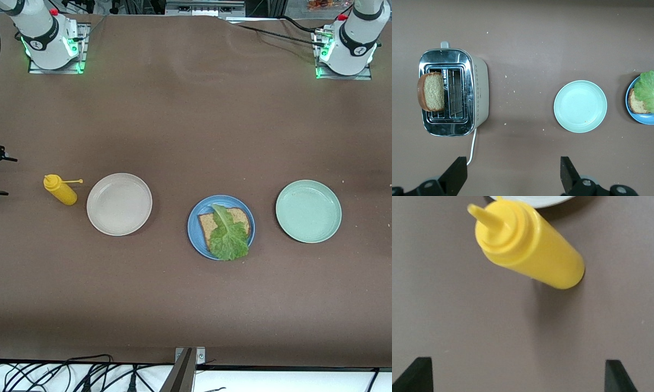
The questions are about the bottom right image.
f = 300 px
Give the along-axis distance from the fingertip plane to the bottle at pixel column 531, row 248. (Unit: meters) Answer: 0.043 meters
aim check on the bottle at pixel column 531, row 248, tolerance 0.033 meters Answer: no
